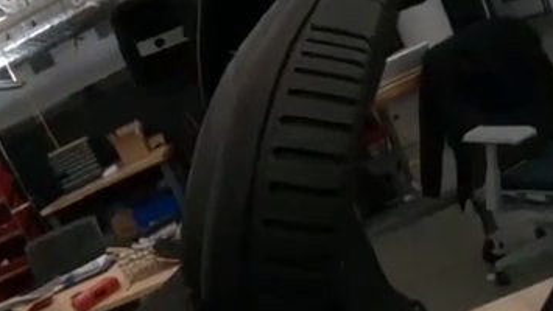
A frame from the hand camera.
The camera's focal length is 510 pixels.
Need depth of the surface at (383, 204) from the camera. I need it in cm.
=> 344.3 cm.
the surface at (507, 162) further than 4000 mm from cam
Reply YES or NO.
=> NO.
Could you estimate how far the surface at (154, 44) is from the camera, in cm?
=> 31.3 cm.
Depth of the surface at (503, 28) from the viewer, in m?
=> 2.356 m.
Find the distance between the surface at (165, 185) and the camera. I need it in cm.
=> 481.0 cm.
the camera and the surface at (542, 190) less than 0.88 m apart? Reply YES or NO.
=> NO.
